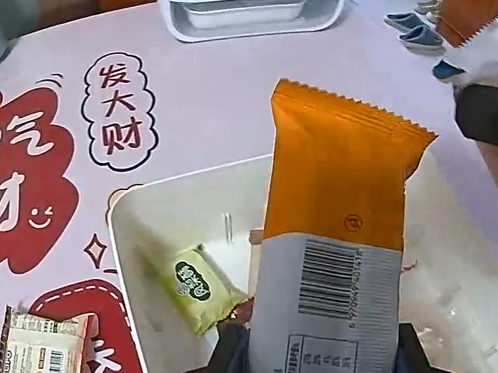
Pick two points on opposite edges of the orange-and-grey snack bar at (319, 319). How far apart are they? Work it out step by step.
Physical size ≈ 3.7 cm
Edge pixels: (254, 312), (398, 328)
Apparent size = √((398 - 254)² + (328 - 312)²) = 145 px
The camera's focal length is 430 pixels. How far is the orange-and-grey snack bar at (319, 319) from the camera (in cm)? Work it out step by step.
Distance = focal length × physical size / apparent size = 430 × 3.7 / 145 = 11.0 cm
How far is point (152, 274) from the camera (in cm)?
31.2
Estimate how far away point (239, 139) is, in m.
0.425
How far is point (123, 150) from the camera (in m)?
0.397
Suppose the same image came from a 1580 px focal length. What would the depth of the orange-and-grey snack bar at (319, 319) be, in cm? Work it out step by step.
Distance = focal length × physical size / apparent size = 1580 × 3.7 / 145 = 40.3 cm
